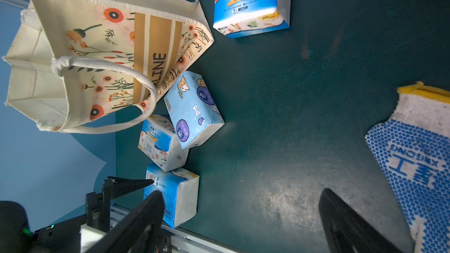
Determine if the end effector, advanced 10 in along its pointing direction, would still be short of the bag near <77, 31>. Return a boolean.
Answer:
False
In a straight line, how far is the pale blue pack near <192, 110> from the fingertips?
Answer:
Around 28.0 cm
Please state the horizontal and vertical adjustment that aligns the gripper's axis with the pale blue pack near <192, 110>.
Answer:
Left 9.7 cm; down 7.4 cm
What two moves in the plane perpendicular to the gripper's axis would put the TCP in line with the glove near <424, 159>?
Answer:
Right 21.2 cm; down 4.7 cm
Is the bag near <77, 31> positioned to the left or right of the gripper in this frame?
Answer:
Left
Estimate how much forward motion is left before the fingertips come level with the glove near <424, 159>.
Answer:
Around 8.5 cm
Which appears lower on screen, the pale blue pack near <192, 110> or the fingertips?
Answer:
The fingertips
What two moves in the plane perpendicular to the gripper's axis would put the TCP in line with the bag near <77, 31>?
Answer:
Left 25.1 cm; up 7.2 cm
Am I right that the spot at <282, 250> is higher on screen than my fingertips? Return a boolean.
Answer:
False
